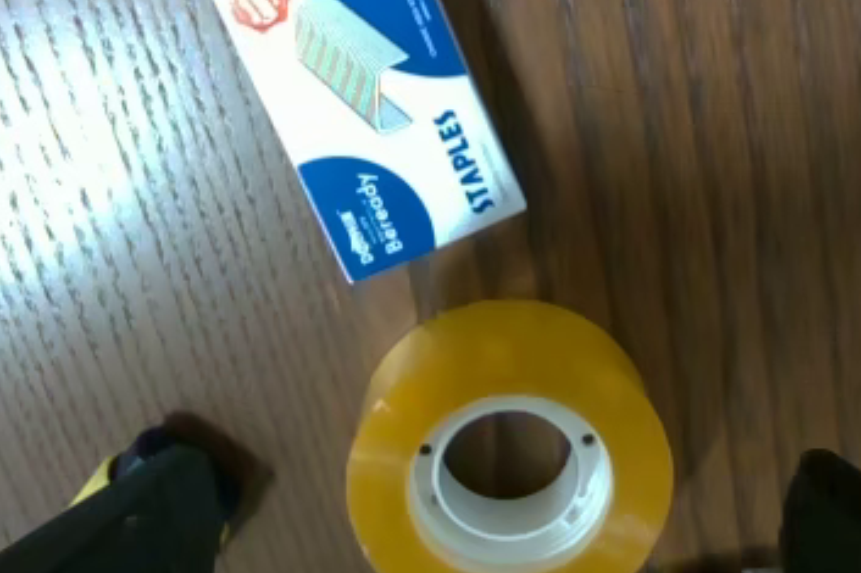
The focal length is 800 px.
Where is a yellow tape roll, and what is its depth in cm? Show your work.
Location: (501, 564)
Edge pixels: (357, 536), (644, 400)
Size in the image = sqrt((644 - 357)^2 + (536 - 400)^2) = 318 px
Actual size: about 5.3 cm
Distance from the camera = focal length * actual size / size in the image = 800 * 5.3 / 318 = 13.3 cm
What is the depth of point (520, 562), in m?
0.139
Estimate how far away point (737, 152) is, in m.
0.138
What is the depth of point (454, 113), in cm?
12.1
